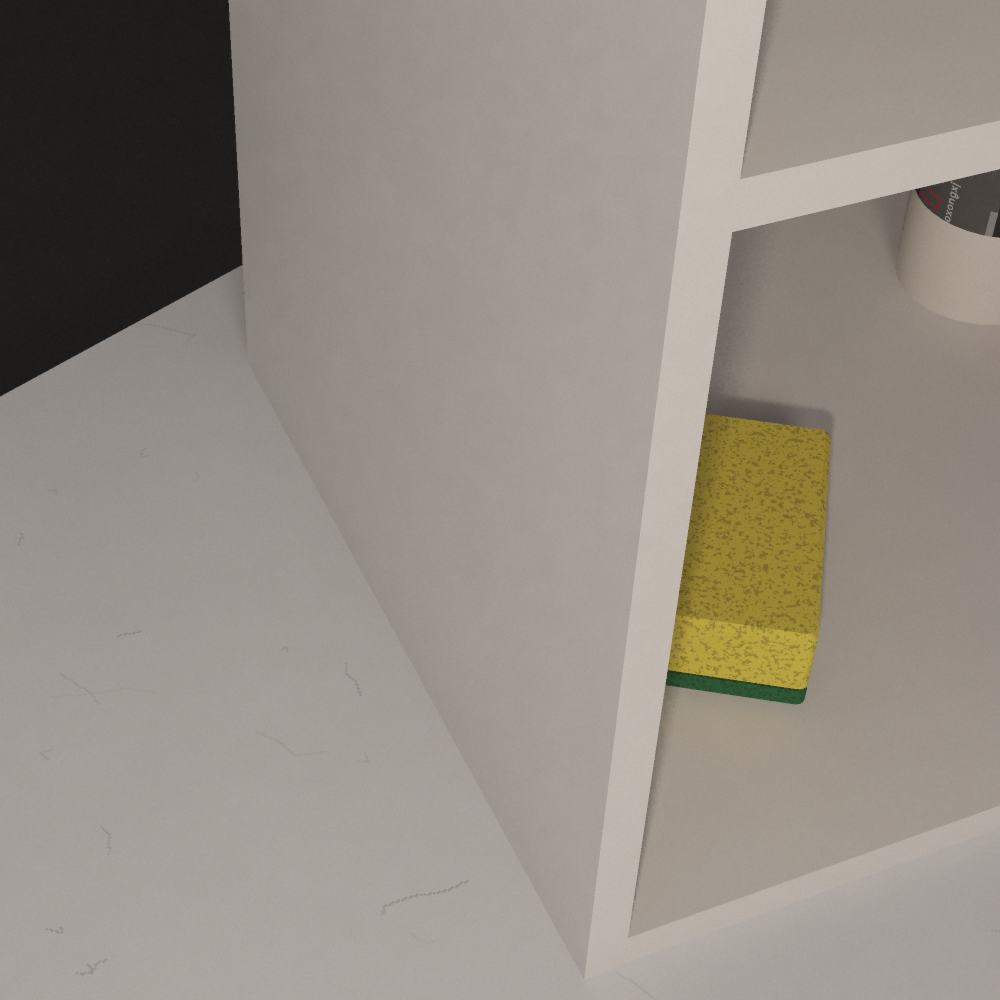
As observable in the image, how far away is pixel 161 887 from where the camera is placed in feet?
1.910

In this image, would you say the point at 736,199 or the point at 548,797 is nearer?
the point at 736,199

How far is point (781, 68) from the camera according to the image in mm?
421

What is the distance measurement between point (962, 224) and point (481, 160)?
0.317 m

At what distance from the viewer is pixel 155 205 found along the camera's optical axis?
2.080 metres

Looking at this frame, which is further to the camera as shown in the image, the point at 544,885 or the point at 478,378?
the point at 544,885

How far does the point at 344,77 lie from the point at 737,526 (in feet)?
0.618

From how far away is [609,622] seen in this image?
0.479 m

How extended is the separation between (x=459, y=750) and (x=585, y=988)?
9.1 centimetres

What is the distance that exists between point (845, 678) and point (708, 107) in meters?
0.299

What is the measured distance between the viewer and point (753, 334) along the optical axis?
0.760 meters

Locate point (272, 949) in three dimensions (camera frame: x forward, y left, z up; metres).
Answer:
(0.569, 0.063, -0.125)

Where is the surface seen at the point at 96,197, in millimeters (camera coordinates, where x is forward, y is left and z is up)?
(2086, 413, 309)

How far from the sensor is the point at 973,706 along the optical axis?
2.065 ft

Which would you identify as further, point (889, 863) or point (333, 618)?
point (333, 618)

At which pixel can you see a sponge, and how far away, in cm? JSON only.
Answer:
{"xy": [752, 561], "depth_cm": 62.8}

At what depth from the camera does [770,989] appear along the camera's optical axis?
0.566 meters

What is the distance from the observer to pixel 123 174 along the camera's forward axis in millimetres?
2118
